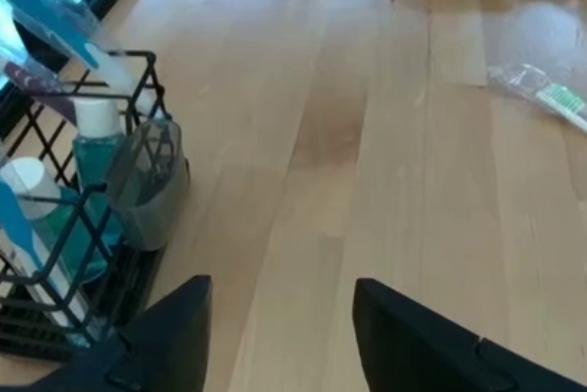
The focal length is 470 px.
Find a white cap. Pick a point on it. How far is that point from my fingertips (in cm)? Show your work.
Where the fingertips would meet: at (282, 296), depth: about 11.0 cm
White cap: at (95, 110), depth: about 24.7 cm
Ahead = object depth - fingertip depth = 24.7 - 11.0 = 13.7 cm
Right of the fingertips: about -8.6 cm
Down from the fingertips: about -7.5 cm
Total distance = sqrt(ahead^2 + right^2 + down^2) = sqrt(13.7^2 + (-8.6)^2 + (-7.5)^2) = 17.8 cm
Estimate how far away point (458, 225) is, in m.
0.293
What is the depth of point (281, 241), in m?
0.299
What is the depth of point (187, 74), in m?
0.424
